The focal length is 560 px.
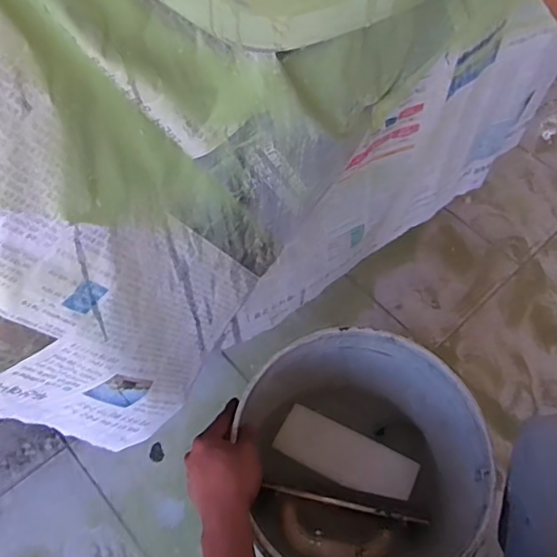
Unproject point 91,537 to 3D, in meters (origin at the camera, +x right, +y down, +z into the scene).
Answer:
(-0.290, 0.402, 0.870)

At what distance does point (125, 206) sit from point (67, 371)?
14.2cm

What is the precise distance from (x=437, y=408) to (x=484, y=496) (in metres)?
0.135

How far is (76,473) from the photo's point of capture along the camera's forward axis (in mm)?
908

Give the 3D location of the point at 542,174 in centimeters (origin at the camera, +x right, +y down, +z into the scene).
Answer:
(63.2, -24.9, 134.2)

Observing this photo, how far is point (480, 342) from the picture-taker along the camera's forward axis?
110.0 centimetres

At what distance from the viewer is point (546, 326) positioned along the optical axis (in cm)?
112.7

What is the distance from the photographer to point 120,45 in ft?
0.935

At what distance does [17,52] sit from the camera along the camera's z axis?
24.3 cm

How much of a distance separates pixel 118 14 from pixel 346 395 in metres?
0.657

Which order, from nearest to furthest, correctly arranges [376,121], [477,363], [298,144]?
[298,144] < [376,121] < [477,363]

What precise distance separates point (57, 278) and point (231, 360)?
714 millimetres

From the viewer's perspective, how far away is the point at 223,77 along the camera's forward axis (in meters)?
0.343

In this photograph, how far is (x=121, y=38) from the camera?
285 millimetres

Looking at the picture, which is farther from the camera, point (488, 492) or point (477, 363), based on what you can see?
point (477, 363)

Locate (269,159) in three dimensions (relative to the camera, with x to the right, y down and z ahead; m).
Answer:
(-0.006, -0.089, 0.419)

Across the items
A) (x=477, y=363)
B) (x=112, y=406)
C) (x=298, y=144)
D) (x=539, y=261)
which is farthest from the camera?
(x=539, y=261)

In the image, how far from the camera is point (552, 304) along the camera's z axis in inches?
45.44

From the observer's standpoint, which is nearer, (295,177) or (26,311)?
(26,311)

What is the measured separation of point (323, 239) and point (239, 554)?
330mm

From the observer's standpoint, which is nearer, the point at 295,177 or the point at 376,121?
the point at 295,177

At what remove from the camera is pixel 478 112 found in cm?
69.1

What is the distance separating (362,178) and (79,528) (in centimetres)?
69.7
